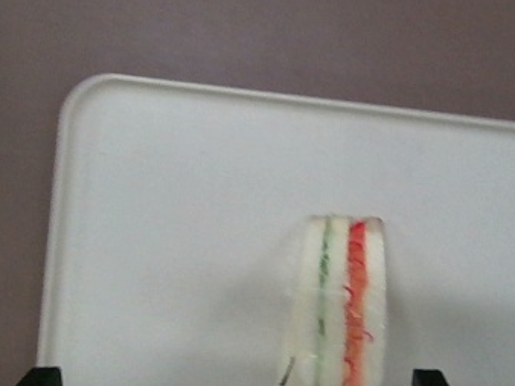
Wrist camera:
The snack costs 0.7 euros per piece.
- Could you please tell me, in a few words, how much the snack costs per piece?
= 0.7 euros
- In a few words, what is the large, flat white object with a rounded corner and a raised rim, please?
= A white tray
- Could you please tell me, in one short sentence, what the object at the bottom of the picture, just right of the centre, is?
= It is a sandwich with green and red fillings.
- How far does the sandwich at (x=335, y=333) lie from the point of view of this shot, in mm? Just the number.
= 361
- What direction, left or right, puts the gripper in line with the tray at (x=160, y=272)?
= left
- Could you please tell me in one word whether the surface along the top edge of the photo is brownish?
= Yes
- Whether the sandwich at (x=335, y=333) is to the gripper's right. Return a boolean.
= True
